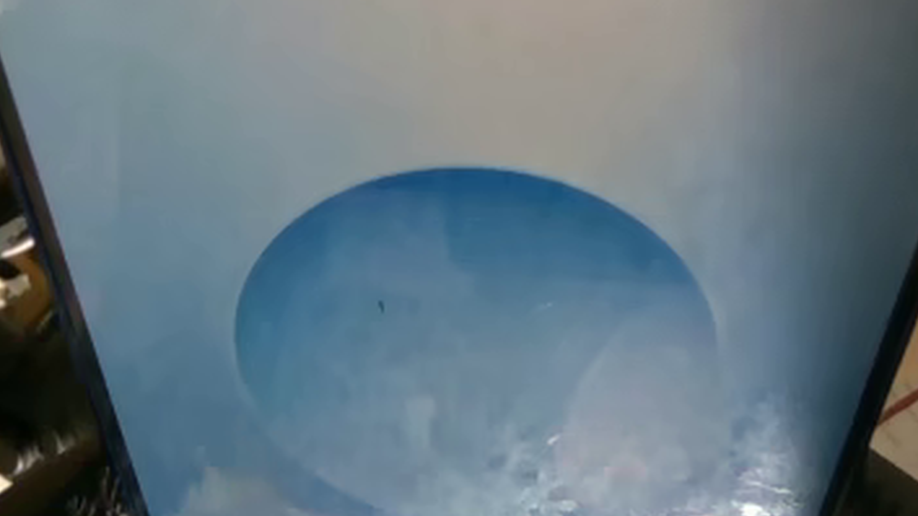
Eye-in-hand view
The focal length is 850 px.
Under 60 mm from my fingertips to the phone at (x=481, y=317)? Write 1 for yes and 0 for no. 1
